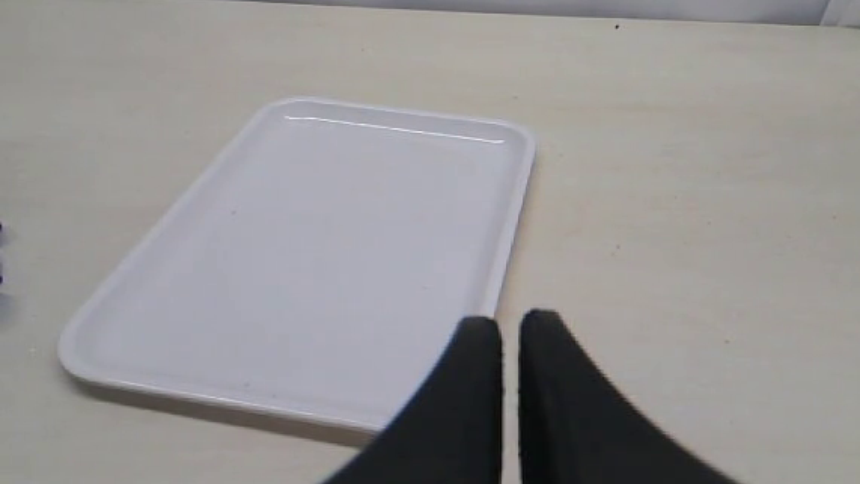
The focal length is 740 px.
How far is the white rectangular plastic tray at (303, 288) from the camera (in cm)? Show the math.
Physical size ≈ 19.0 cm
Opposite edges: (154, 228), (499, 287)
Size in pixels = √((499 − 154)² + (287 − 228)²) = 350 px
Depth = focal length × physical size / size in pixels = 740 × 19.0 / 350 = 40.2 cm
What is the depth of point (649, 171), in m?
0.486
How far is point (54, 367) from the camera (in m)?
0.337
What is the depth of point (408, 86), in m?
0.565
